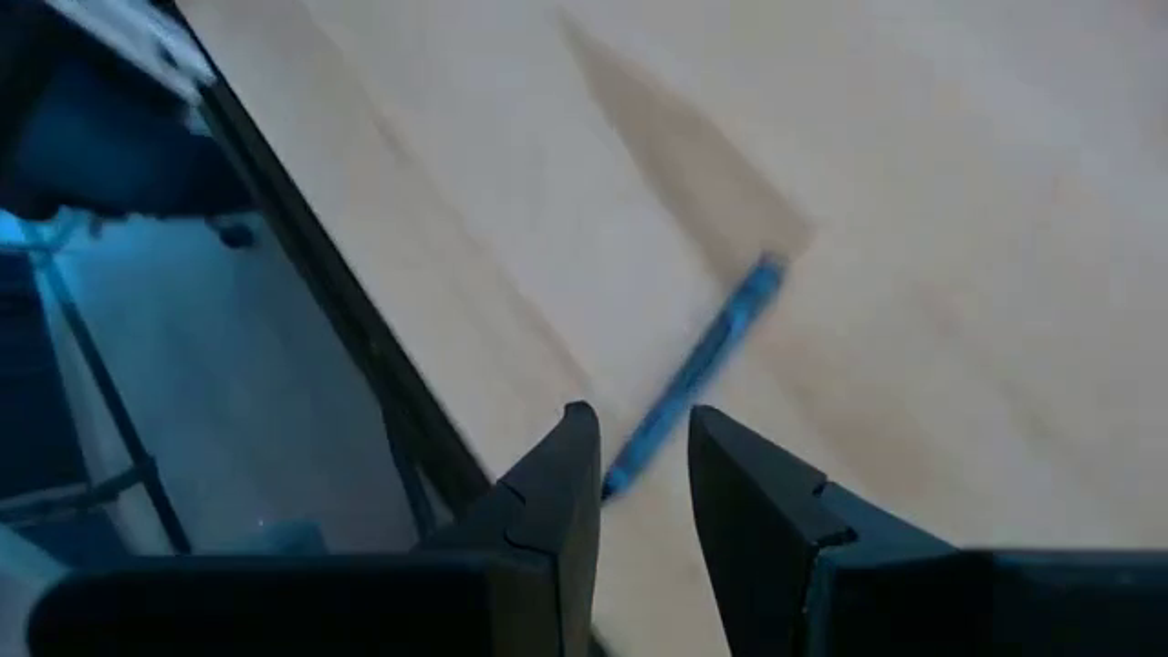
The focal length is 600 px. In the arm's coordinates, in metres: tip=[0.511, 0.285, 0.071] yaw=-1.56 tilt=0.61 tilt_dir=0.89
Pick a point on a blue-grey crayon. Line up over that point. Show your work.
Blue-grey crayon: pixel (703, 371)
Going straight down, the gripper lands at: (744, 397)
Offset right in the image ≈ -0.010 m
Offset up in the image ≈ 0.007 m
Image right, in the arm's axes = (cos(yaw), sin(yaw)) = (cos(-1.56), sin(-1.56)) = (0.011, -1.000)
Image up, in the arm's axes = (-sin(yaw), cos(yaw)) = (1.000, 0.011)
Move = offset right * image right + offset up * image up = -0.010 * (0.011, -1.000) + 0.007 * (1.000, 0.011) = (0.007, 0.010) m
New position = tip + move = (0.511, 0.285) + (0.007, 0.010) = (0.518, 0.295) m
Length of the move = sqrt(0.007^2 + 0.010^2) = 0.012 m
Already lined up (within 0.02 m)? 0.012 < 0.02, so yes
